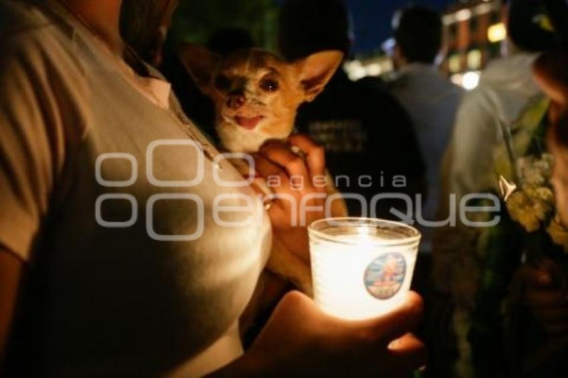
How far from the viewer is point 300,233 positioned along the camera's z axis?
4.46ft

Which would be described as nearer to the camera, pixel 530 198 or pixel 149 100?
pixel 149 100

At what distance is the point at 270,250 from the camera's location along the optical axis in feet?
4.15

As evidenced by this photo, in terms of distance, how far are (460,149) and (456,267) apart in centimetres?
58

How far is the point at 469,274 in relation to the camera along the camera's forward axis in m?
2.48

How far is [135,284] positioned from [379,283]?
42cm

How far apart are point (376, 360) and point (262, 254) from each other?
1.01 ft

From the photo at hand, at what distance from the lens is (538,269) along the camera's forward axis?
1.74 m

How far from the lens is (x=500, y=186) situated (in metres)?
1.51

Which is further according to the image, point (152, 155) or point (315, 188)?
point (315, 188)

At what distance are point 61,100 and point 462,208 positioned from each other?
220cm

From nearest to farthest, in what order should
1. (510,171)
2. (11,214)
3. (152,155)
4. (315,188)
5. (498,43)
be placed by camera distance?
(11,214)
(152,155)
(315,188)
(510,171)
(498,43)

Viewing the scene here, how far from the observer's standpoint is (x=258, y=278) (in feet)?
3.81

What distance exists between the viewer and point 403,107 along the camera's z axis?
124 inches

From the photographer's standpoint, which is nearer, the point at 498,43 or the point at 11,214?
the point at 11,214

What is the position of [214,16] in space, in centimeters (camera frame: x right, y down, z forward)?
(-233, -576, 1823)

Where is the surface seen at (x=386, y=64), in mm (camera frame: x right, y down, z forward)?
(4452, -5409, 23734)

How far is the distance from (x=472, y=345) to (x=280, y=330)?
1.65m

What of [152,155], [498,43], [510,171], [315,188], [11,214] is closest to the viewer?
[11,214]

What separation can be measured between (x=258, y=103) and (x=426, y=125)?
90.1 inches

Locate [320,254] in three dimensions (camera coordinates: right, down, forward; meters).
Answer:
(0.07, 0.12, 1.02)

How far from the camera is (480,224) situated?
2.29 metres

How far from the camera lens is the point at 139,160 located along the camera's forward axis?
0.85 m
